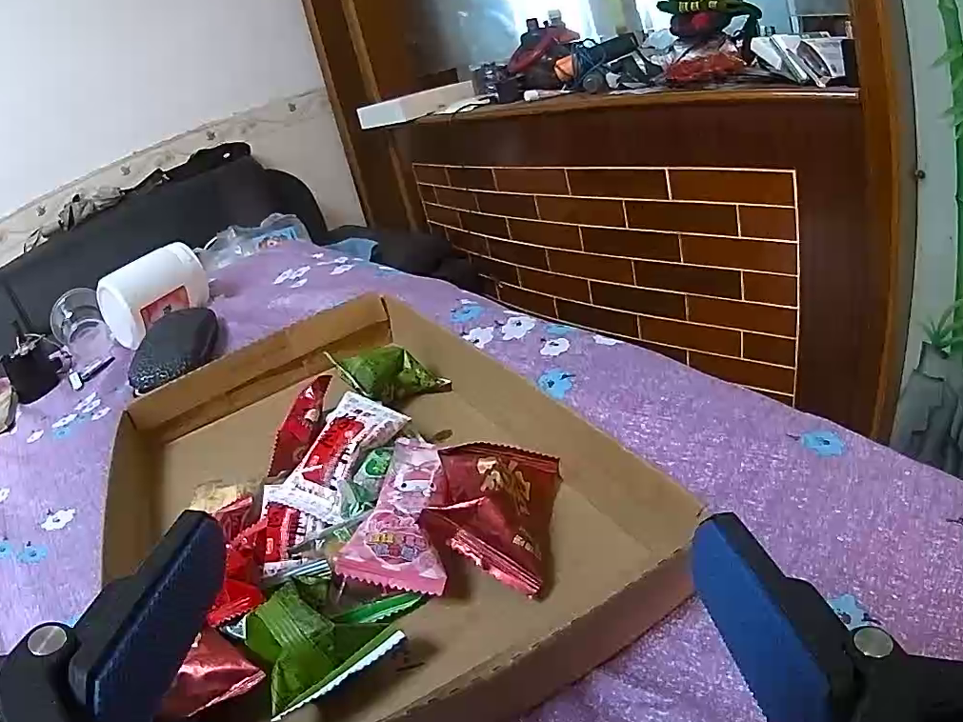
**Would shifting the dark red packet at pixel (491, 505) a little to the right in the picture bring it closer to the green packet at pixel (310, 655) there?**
no

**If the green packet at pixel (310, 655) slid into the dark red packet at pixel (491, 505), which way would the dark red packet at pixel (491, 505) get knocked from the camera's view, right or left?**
right

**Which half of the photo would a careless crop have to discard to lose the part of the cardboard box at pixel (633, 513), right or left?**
right

